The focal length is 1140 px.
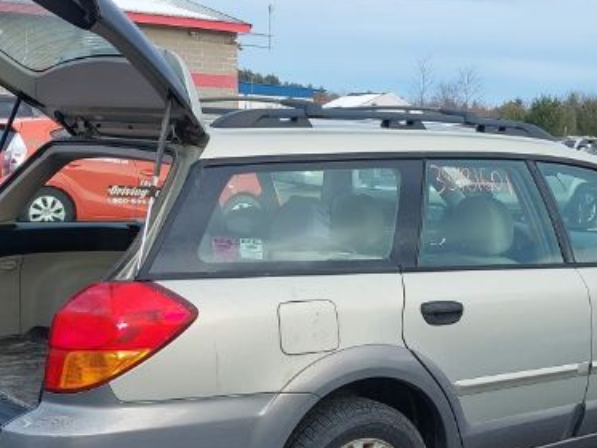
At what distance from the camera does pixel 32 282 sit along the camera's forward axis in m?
5.27

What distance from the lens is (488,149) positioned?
4.56m

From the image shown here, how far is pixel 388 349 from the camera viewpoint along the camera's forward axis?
388 cm

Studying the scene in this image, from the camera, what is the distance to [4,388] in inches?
167

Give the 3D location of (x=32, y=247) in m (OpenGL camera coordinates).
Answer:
(-1.18, -0.11, -5.23)

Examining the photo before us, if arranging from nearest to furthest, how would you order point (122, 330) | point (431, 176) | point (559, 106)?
point (122, 330) < point (431, 176) < point (559, 106)

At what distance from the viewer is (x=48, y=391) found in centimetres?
353

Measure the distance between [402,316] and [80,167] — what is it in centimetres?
755

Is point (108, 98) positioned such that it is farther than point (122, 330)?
Yes

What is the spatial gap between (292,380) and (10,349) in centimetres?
175

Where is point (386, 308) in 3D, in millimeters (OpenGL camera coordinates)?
(304, -289, -3918)

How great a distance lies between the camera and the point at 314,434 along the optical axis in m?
3.74

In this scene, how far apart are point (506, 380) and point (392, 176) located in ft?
2.88

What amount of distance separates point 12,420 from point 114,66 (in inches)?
51.9

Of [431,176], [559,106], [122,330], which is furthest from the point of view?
[559,106]

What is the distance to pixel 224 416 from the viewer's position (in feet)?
11.6

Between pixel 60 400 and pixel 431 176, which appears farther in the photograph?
pixel 431 176

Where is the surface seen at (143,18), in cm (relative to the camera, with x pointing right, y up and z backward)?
(-473, 628, -3644)

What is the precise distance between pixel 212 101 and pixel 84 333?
1.76m

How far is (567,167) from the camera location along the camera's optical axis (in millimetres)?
4846

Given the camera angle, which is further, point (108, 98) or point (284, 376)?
point (108, 98)

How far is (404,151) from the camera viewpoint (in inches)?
169

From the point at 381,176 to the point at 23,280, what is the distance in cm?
189
